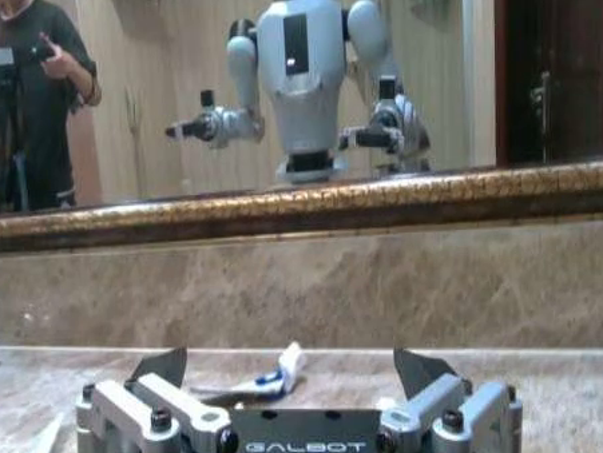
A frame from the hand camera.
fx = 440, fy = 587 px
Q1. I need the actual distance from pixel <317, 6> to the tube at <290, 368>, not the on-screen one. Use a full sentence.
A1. Between pixel <317, 6> and the tube at <290, 368>, the distance is 1012 millimetres.

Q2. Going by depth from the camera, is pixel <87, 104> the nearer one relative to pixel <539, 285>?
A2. no

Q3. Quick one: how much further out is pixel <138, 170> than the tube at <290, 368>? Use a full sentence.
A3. Along the optical axis, pixel <138, 170> is offset behind the tube at <290, 368> by 1943 millimetres.

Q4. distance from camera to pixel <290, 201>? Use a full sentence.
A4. The scene depth at pixel <290, 201> is 586 millimetres.

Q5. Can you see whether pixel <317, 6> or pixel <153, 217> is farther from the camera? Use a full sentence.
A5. Out of pixel <317, 6> and pixel <153, 217>, the one further from the camera is pixel <317, 6>.

